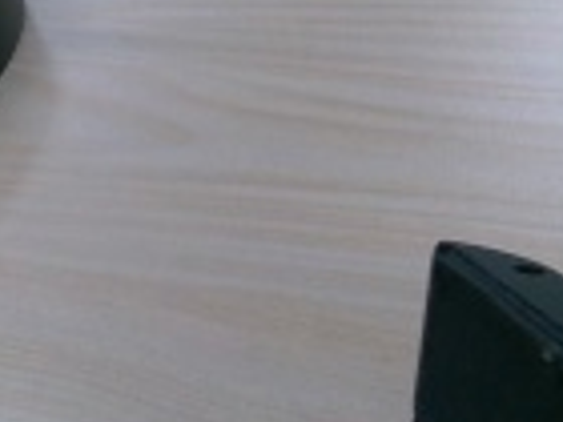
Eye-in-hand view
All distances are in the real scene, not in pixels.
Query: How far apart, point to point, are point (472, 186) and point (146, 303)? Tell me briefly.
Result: Point (472, 186) and point (146, 303) are 84 mm apart.
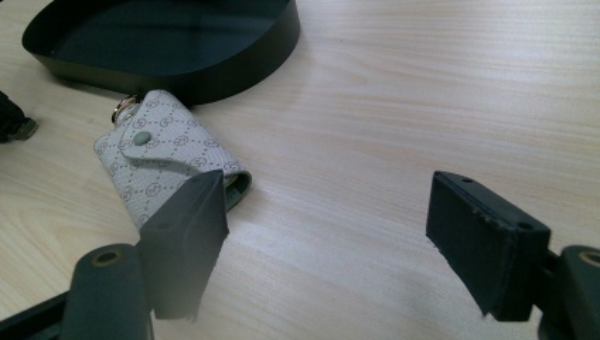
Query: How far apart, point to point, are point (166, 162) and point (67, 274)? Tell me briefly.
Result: Point (166, 162) and point (67, 274) are 86 mm apart.
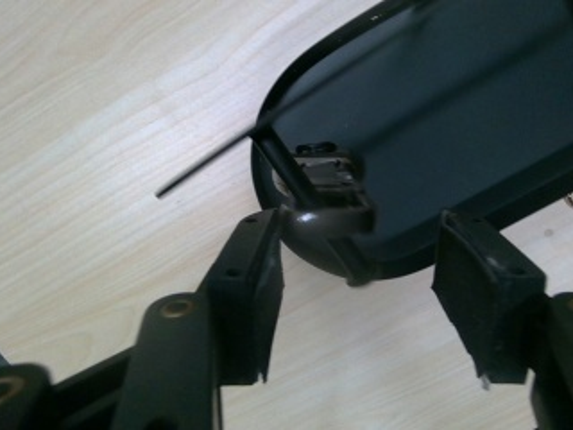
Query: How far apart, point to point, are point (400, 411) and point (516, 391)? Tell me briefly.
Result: Point (400, 411) and point (516, 391) are 94 mm apart.
